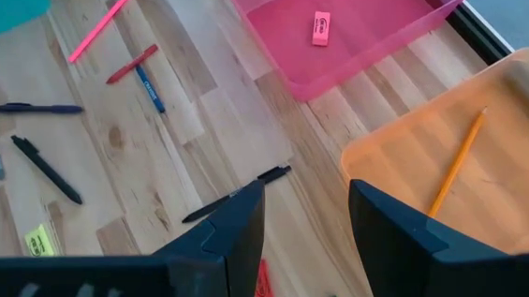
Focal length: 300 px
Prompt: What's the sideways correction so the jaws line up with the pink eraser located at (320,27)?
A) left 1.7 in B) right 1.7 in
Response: B

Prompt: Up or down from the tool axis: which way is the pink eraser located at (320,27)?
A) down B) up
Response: B

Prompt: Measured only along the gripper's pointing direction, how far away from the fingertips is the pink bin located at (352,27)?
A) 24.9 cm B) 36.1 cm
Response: B

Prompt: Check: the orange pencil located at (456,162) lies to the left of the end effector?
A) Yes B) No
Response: B

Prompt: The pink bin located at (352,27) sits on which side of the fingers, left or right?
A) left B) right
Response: B

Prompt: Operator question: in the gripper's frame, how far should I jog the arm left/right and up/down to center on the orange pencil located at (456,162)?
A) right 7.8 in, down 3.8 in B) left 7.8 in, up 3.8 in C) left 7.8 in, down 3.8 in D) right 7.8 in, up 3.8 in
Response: A

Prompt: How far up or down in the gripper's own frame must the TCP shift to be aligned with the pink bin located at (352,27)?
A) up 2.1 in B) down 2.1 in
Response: A

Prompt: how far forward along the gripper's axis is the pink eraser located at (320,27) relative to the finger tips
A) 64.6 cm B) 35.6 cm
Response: B

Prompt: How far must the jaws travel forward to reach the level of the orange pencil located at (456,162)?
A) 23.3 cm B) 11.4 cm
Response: A

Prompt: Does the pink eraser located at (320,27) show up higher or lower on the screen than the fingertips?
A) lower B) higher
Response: B

